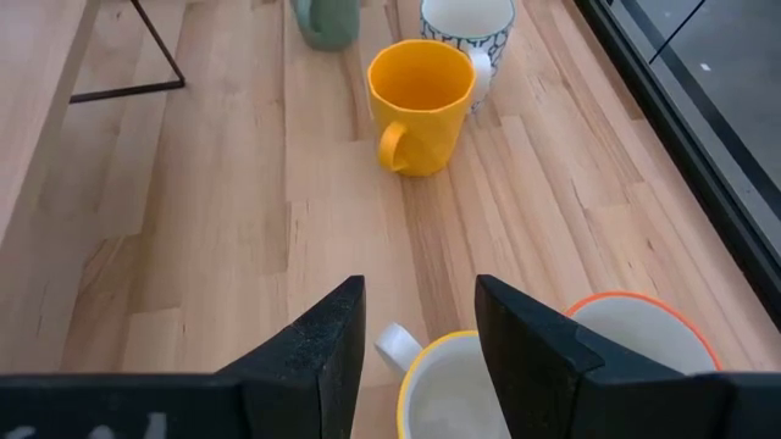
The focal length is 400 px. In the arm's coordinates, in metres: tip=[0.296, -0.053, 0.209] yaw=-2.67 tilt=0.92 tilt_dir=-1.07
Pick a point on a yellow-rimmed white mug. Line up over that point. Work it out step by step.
Yellow-rimmed white mug: at (448, 407)
Going straight down, the gripper lands at: (419, 372)
Offset right in the picture ≈ 0.020 m
Offset up in the picture ≈ -0.010 m
Picture right, in the arm's axes = (cos(yaw), sin(yaw)) = (cos(-2.67), sin(-2.67)) = (-0.891, -0.454)
Picture up, in the arm's axes = (-sin(yaw), cos(yaw)) = (0.454, -0.891)
Move = offset right · picture right + offset up · picture up = 0.020 · (-0.891, -0.454) + (-0.010) · (0.454, -0.891) = (-0.022, 0.000) m
Goal = tip + move = (0.296, -0.053) + (-0.022, 0.000) = (0.274, -0.053) m
Distance to move = √((-0.022)² + 0.000²) = 0.022 m
Already lined up (within 0.02 m)? 0.022 ≥ 0.02, so no
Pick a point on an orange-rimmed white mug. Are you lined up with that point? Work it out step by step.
Orange-rimmed white mug: at (630, 317)
Going straight down, the gripper lands at: (419, 372)
Offset right in the picture ≈ 0.124 m
Offset up in the picture ≈ 0.031 m
Picture right, in the arm's axes = (cos(yaw), sin(yaw)) = (cos(-2.67), sin(-2.67)) = (-0.891, -0.454)
Picture up, in the arm's axes = (-sin(yaw), cos(yaw)) = (0.454, -0.891)
Move = offset right · picture right + offset up · picture up = 0.124 · (-0.891, -0.454) + 0.031 · (0.454, -0.891) = (-0.096, -0.084) m
Goal = tip + move = (0.296, -0.053) + (-0.096, -0.084) = (0.200, -0.137) m
Distance to move = √((-0.096)² + (-0.084)²) = 0.128 m
Lined up (within 0.02 m)? 0.128 ≥ 0.02, so no
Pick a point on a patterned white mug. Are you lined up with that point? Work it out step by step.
Patterned white mug: at (467, 23)
Going straight down, the gripper lands at: (419, 372)
Offset right in the picture ≈ 0.054 m
Offset up in the picture ≈ 0.297 m
Picture right, in the arm's axes = (cos(yaw), sin(yaw)) = (cos(-2.67), sin(-2.67)) = (-0.891, -0.454)
Picture up, in the arm's axes = (-sin(yaw), cos(yaw)) = (0.454, -0.891)
Move = offset right · picture right + offset up · picture up = 0.054 · (-0.891, -0.454) + 0.297 · (0.454, -0.891) = (0.087, -0.289) m
Goal = tip + move = (0.296, -0.053) + (0.087, -0.289) = (0.383, -0.342) m
Distance to move = √(0.087² + (-0.289)²) = 0.302 m
Lined up (within 0.02 m)? 0.302 ≥ 0.02, so no
